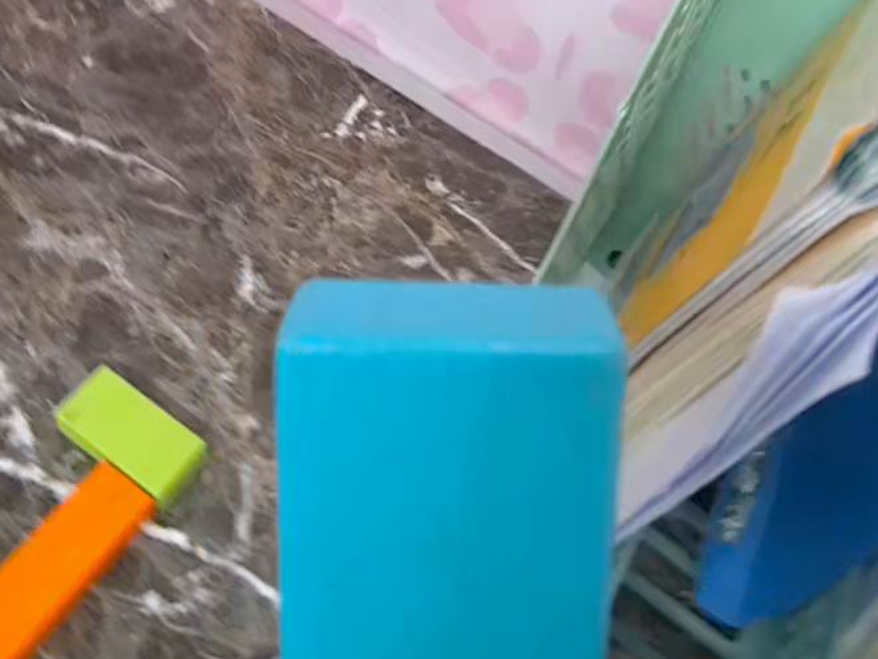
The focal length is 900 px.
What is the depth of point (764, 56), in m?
0.41
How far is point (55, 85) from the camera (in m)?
0.53
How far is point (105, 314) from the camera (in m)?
0.44
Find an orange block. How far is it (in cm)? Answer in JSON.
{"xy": [16, 609], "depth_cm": 34.3}
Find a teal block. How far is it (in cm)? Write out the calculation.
Position in the image: (450, 392)
Edge pixels: (282, 637), (605, 637)
Span in the image = 605 - 282 = 323 px
True span ≈ 2.9 cm
Depth = focal length * true span / span in the image = 900 * 2.9 / 323 = 8.1 cm
